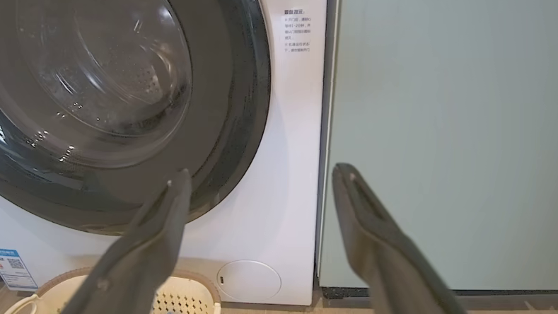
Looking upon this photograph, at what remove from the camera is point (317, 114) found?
0.43 meters

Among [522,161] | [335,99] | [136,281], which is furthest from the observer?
[522,161]

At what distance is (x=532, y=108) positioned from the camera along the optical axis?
0.46 m

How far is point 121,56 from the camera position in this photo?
1.320ft

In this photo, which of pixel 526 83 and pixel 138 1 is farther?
pixel 526 83

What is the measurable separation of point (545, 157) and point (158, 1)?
1.841 feet

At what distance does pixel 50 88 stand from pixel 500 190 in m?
0.66

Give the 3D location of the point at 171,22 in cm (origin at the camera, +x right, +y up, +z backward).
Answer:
(-12.1, 15.1, -37.5)

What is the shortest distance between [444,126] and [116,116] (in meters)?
0.43

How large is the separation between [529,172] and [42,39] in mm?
691

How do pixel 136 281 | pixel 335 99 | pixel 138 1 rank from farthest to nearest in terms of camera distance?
pixel 335 99
pixel 138 1
pixel 136 281

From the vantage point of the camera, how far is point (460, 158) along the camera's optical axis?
49.4 cm

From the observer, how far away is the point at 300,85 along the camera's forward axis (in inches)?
16.26

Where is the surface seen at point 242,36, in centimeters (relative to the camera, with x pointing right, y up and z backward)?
(-3.9, 12.8, -36.0)

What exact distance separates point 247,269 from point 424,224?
0.29m

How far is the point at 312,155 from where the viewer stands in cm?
46.9

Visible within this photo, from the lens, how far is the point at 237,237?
0.54m

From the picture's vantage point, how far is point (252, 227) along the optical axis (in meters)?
0.53

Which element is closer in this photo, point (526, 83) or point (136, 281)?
point (136, 281)

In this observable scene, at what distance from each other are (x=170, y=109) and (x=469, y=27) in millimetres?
368

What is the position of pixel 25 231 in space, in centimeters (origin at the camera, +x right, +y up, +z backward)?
(-38.5, -11.4, -50.9)

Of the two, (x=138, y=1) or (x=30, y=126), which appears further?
(x=30, y=126)

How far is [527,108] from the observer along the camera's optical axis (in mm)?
460
